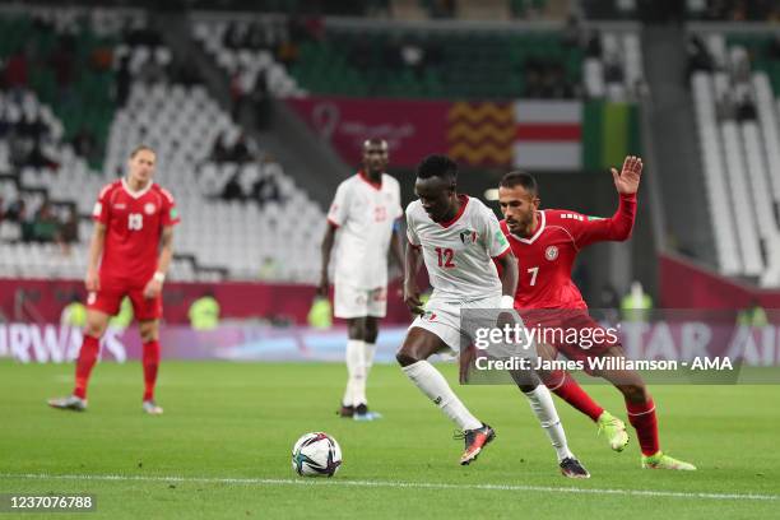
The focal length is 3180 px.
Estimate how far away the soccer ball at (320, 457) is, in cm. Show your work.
Edges: (291, 455), (342, 455)
Actual span ~ 30.1 cm
Span in the image = 342 - 291 = 51 px
Distance = focal length * actual span / span in the image = 3180 * 30.1 / 51 = 1876.8 cm
